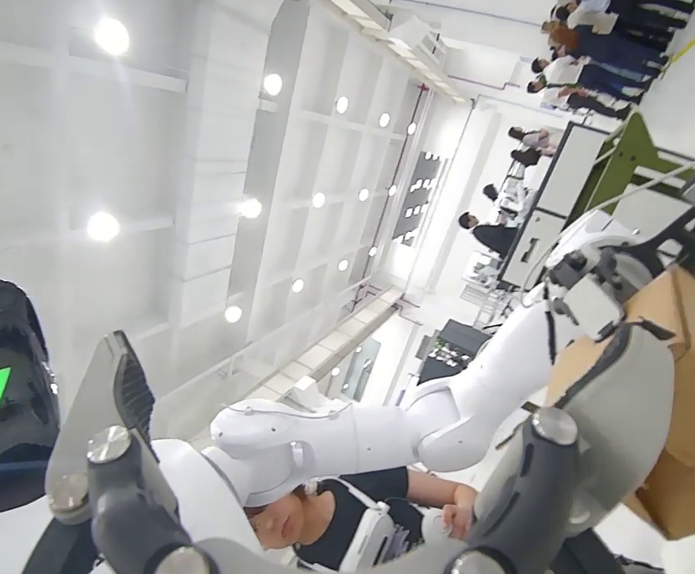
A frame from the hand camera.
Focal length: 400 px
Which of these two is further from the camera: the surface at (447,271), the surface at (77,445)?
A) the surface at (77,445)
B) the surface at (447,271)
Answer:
B
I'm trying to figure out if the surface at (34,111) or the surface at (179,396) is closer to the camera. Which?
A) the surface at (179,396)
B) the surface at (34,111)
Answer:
B
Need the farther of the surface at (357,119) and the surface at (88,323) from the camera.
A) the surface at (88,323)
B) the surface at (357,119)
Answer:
B
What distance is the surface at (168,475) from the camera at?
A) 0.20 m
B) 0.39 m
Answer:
B
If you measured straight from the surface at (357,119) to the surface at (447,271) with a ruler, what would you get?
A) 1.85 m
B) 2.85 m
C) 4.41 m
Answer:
B
